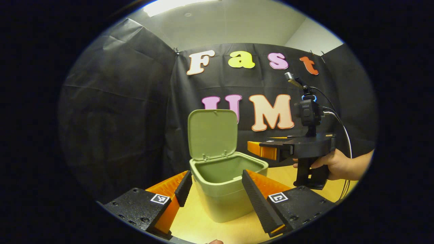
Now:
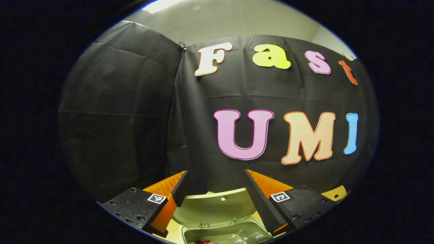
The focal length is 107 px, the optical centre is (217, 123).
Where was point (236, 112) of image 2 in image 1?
[217, 97]
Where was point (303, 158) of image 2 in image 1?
[268, 126]
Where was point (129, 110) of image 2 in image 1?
[142, 96]
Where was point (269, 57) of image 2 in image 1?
[239, 61]
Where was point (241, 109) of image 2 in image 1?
[221, 95]
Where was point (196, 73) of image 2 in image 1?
[187, 73]
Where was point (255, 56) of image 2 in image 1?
[230, 60]
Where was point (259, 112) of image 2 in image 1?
[232, 96]
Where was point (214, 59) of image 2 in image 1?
[201, 63]
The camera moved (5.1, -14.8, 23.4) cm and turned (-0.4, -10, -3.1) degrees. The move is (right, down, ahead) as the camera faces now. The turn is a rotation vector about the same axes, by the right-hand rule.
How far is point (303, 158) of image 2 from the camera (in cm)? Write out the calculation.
Match in image 1: (268, 126)
Lens distortion: too large to triangulate
Estimated depth ≈ 35.7 cm
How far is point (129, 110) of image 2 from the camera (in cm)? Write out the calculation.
Match in image 1: (142, 96)
Lens distortion: too large to triangulate
Estimated depth ≈ 36.6 cm
